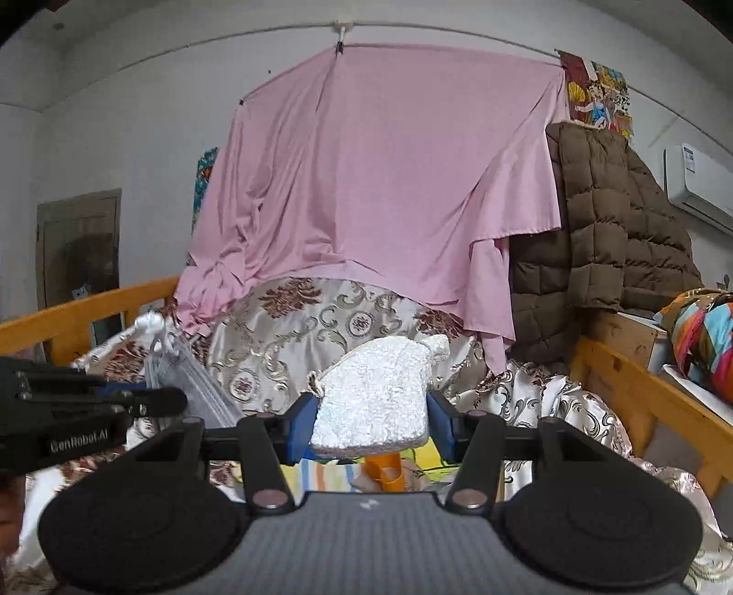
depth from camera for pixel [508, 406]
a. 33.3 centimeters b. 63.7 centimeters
b
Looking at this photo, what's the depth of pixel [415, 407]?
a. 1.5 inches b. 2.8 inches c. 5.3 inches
c
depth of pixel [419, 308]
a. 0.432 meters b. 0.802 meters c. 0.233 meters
b
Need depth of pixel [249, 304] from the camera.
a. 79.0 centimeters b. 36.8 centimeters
a
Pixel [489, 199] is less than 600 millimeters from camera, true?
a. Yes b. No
b
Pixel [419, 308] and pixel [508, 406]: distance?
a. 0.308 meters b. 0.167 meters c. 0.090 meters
a
